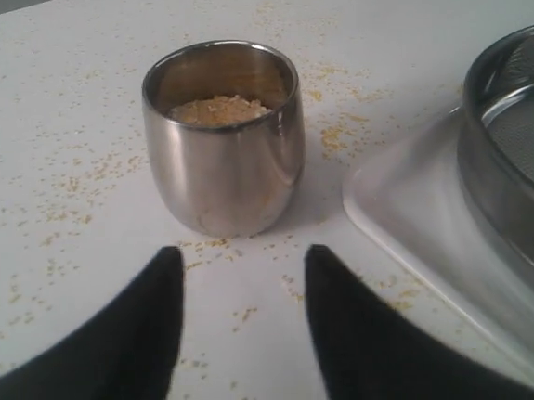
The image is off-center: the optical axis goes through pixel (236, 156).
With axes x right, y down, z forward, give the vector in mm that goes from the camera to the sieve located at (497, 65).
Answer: (142, -50, 252)
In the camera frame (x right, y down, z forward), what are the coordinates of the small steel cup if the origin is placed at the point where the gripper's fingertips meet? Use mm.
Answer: (-6, -22, 69)
